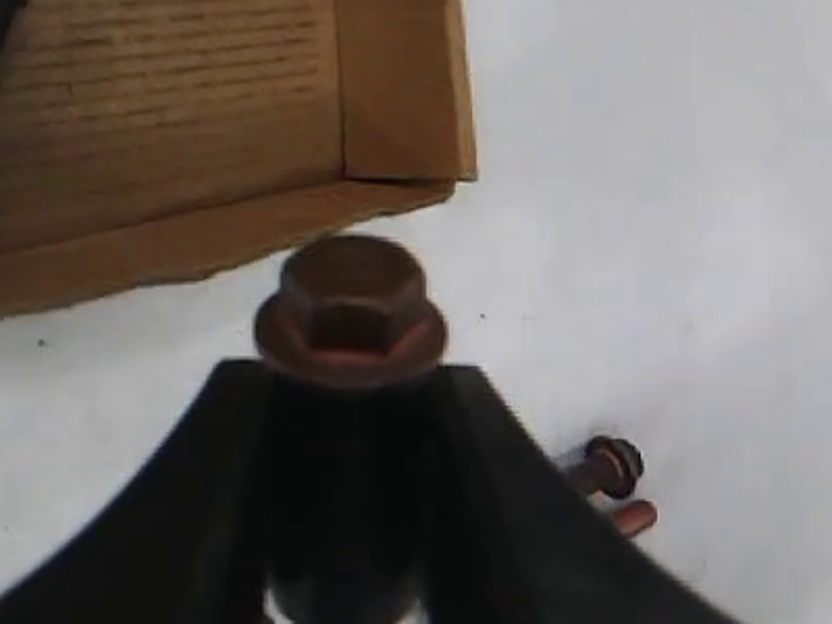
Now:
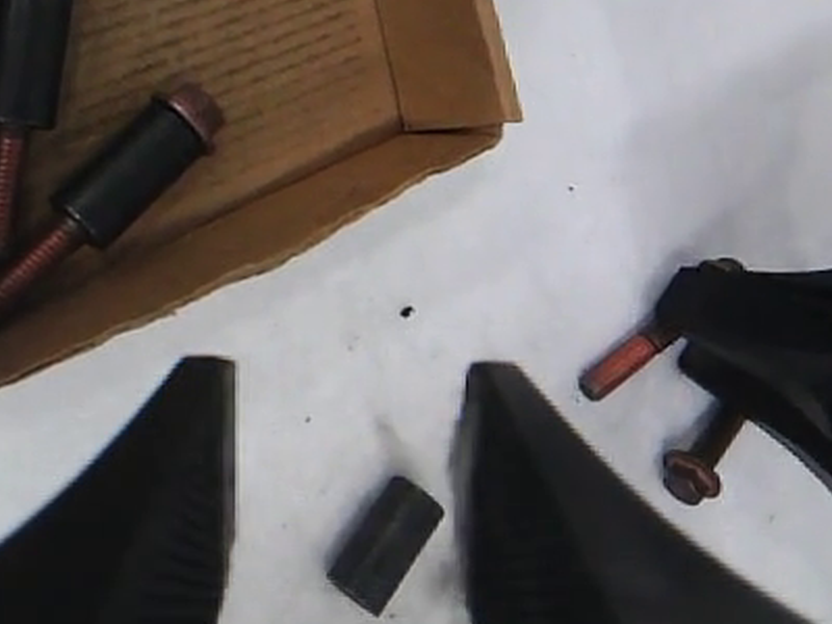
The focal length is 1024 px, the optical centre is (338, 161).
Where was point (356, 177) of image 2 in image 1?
[293, 207]
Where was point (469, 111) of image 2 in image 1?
[420, 162]
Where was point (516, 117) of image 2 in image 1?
[471, 176]
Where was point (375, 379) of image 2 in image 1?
hidden
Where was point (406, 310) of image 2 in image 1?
hidden
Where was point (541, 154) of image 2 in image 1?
[468, 238]
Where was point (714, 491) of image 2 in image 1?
out of view
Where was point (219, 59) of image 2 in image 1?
[167, 53]
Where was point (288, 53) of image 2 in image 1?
[239, 66]
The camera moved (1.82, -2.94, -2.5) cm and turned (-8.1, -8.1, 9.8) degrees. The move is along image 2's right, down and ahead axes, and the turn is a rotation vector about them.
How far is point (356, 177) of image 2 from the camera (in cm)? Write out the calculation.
In image 1: (293, 207)
Lens distortion: small
Corrected for the turn = (293, 207) rotated by (8.1, 8.1, -9.8) degrees = (434, 57)
Parallax in y = 57 - 177 = -120 px
Pixels from centre = 57 - 161 = -104 px
Depth = (focal length × move down - pixels from centre × move ahead) / parallax = (1024 × (-2.94) - (-104) × (-2.5)) / (-120) = (-3010.56 - 260) / (-120) = -3270.56 / (-120) = 27.3 cm
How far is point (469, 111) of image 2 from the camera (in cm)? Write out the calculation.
In image 1: (420, 162)
Lens distortion: small
Corrected for the turn = (420, 162) rotated by (8.1, 8.1, -9.8) degrees = (556, -12)
Parallax in y = -12 - 111 = -123 px
Pixels from centre = -12 - 161 = -173 px
Depth = (focal length × move down - pixels from centre × move ahead) / parallax = (1024 × (-2.94) - (-173) × (-2.5)) / (-123) = (-3010.56 - 432.5) / (-123) = -3443.06 / (-123) = 28.0 cm
